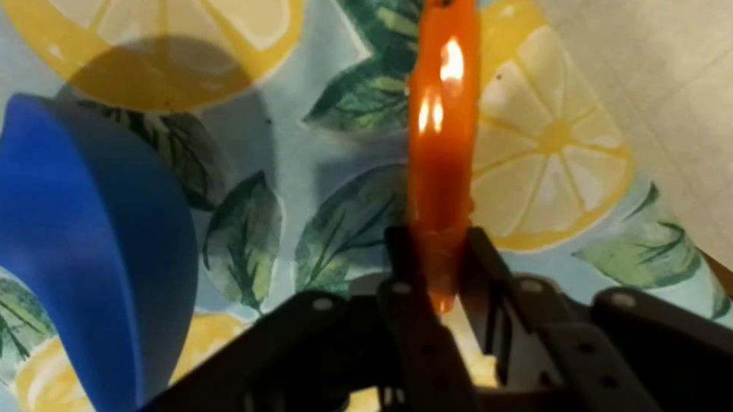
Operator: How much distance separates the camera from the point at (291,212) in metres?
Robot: 0.165 m.
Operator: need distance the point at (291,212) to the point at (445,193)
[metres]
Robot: 0.046 m.
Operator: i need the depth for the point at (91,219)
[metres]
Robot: 0.138 m.
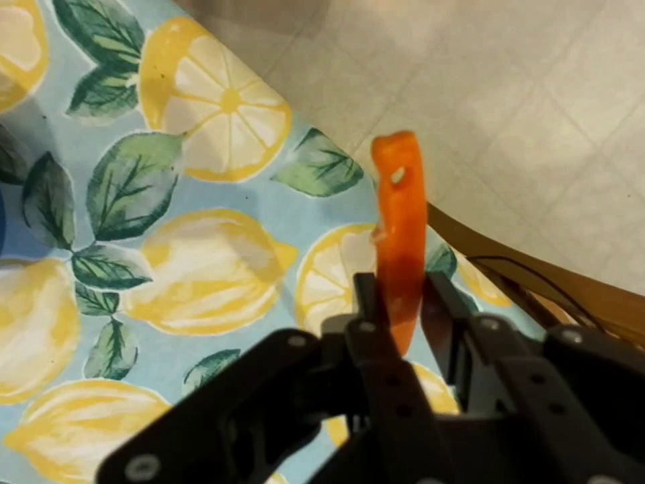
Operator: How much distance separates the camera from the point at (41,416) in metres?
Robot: 0.256 m.
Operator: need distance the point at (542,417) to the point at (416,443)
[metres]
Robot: 0.025 m.
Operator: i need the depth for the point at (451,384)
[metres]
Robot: 0.144 m.
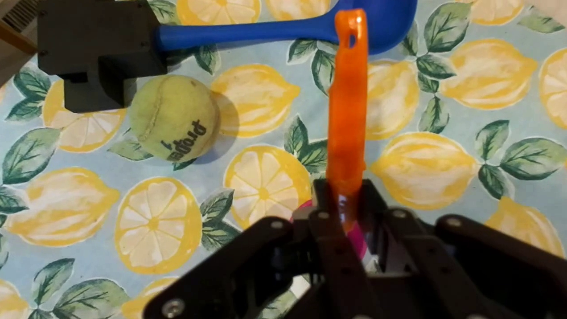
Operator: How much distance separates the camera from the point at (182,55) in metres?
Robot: 0.300 m.
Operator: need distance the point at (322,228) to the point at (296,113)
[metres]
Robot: 0.182 m.
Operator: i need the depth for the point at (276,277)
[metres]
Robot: 0.122 m.
